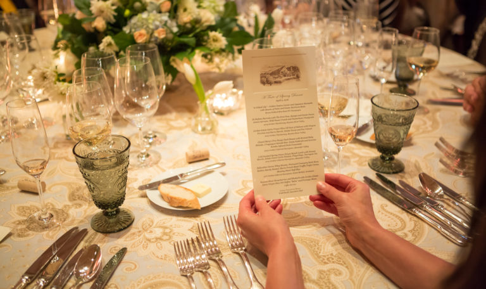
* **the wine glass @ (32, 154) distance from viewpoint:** 874 mm
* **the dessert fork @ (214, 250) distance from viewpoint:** 816 mm
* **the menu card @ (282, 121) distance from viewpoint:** 852 mm
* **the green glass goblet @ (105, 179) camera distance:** 846 mm
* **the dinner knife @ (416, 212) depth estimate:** 890 mm
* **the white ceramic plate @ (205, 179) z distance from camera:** 992 mm
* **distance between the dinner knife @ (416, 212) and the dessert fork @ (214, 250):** 329 mm
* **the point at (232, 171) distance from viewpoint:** 1038 mm
